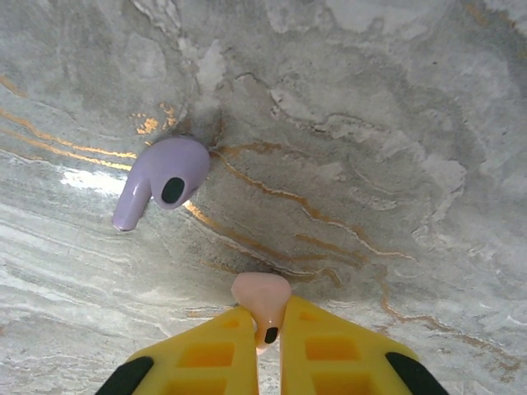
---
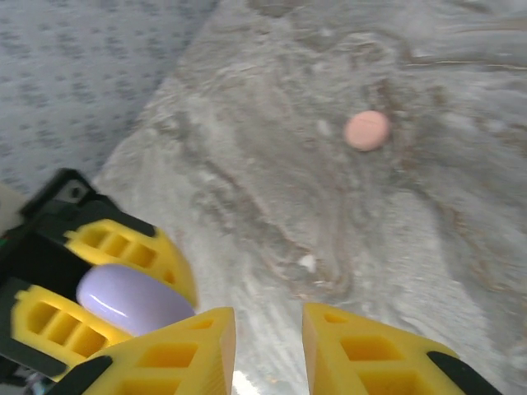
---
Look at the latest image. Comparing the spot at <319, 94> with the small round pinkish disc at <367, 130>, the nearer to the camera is the small round pinkish disc at <367, 130>.
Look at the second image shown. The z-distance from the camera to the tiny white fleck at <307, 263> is 14 inches.
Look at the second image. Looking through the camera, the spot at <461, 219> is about 12 inches away.
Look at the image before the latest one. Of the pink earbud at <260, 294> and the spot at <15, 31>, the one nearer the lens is the spot at <15, 31>.
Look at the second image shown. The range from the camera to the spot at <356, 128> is 15 inches.
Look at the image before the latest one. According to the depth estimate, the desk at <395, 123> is 3 inches from the camera.
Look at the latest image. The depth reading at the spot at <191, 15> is 29 inches.
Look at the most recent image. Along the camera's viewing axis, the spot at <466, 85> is 14 inches out.
